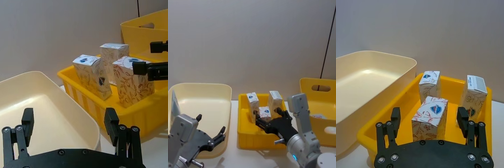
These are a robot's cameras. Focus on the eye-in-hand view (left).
<question>Who's farther from the camera here, the surface at (162,115) or the surface at (94,77)?</question>
<answer>The surface at (94,77).</answer>
<question>Which one is more distant from the lens: the surface at (128,141) or the surface at (15,98)?</question>
<answer>It would be the surface at (15,98).</answer>
<question>Let me know the depth of the surface at (100,49). In cm, please.</question>
<answer>43.9 cm from the camera.</answer>
<question>Depth to the surface at (96,23), please. In cm, please.</question>
<answer>I'd estimate 52.3 cm.</answer>
